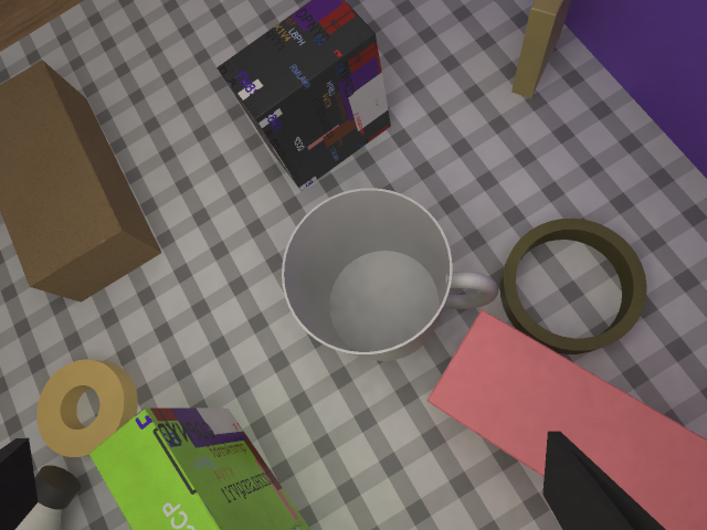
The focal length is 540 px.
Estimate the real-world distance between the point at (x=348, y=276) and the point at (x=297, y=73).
About 6.0 inches
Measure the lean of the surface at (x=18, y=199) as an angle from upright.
About 90°
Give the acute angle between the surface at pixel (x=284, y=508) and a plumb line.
About 0°
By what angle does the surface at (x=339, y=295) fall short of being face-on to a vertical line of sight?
About 0°
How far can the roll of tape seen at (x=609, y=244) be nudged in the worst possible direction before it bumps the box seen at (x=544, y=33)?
About 4.4 inches
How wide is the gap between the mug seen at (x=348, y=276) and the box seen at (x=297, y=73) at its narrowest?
About 2.7 inches
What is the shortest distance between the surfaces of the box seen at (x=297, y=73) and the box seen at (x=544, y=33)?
About 3.9 inches
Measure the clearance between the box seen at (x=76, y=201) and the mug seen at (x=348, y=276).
About 5.7 inches
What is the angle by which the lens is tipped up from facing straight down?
About 17°
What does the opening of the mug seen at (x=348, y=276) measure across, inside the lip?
About 3.7 inches
